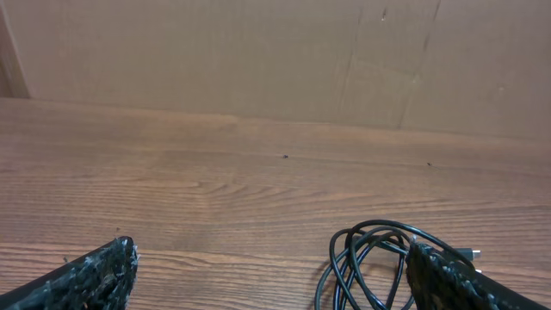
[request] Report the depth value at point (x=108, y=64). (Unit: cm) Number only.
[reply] 56
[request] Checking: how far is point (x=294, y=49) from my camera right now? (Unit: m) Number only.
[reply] 0.55
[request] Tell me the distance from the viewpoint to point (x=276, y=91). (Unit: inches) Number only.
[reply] 23
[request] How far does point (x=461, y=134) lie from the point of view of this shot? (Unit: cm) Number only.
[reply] 64
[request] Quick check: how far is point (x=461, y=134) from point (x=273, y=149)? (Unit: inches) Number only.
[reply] 18
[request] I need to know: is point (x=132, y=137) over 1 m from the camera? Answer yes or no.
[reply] no
